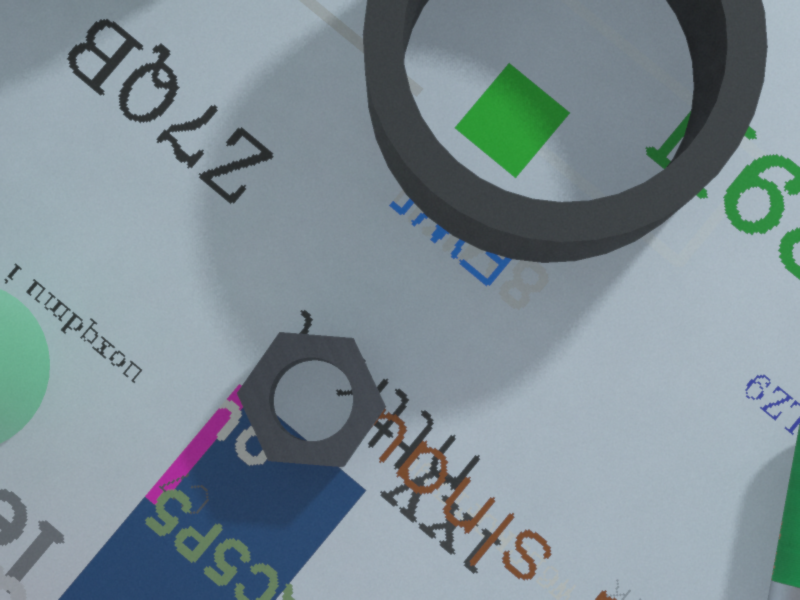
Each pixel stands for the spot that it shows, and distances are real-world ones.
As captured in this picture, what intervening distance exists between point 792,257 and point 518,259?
0.071m

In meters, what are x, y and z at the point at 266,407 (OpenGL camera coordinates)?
(-0.033, -0.027, -0.436)

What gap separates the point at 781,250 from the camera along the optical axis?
1.497 feet

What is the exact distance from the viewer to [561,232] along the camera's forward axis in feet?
1.340

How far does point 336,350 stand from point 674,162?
9.5 cm

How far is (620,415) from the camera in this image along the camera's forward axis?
0.453 meters

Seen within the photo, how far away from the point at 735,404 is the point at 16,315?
18.3 centimetres

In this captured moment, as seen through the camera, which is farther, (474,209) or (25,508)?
(25,508)

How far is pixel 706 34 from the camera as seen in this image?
0.436 meters

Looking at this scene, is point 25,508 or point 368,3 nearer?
point 368,3

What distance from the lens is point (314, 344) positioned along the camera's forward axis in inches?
17.22

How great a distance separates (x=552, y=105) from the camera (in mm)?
459

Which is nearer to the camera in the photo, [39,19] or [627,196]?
[627,196]

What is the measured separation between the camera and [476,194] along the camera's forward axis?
1.342ft

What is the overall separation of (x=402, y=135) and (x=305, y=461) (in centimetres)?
8.5

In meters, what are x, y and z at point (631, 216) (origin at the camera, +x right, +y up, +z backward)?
(0.054, 0.019, -0.409)

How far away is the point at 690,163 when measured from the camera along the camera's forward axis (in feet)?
1.344

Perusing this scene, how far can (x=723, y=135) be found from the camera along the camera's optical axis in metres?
0.410

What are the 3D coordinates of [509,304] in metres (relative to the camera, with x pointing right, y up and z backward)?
(0.028, -0.001, -0.455)

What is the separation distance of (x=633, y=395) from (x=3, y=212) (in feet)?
0.557

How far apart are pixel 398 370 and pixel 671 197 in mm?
88
